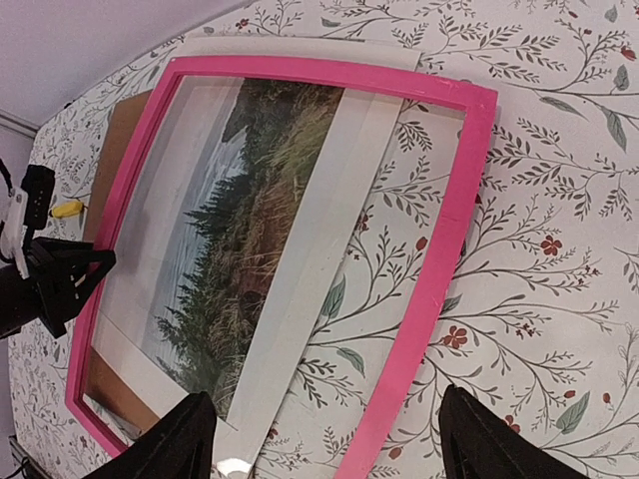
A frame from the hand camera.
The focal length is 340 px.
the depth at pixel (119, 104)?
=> 16.0 inches.
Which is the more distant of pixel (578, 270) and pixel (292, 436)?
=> Pixel (292, 436).
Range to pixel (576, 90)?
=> 7.8 inches.
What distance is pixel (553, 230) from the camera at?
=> 7.7 inches.
